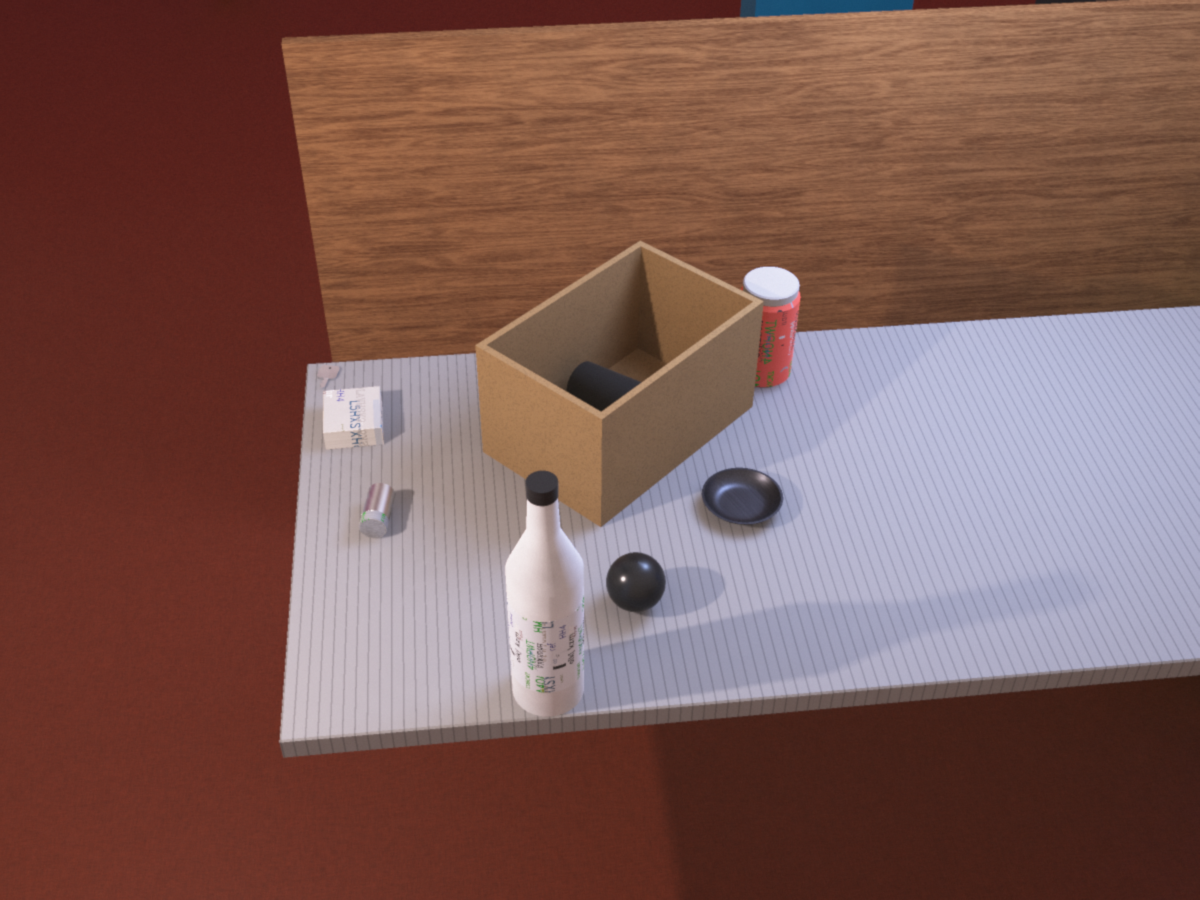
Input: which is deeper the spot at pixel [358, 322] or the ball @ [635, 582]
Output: The spot at pixel [358, 322]
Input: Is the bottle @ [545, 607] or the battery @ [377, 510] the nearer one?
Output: The bottle
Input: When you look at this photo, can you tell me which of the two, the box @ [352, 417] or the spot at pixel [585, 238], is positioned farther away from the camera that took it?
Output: The spot at pixel [585, 238]
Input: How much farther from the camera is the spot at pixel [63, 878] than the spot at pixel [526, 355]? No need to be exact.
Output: 0.4 m
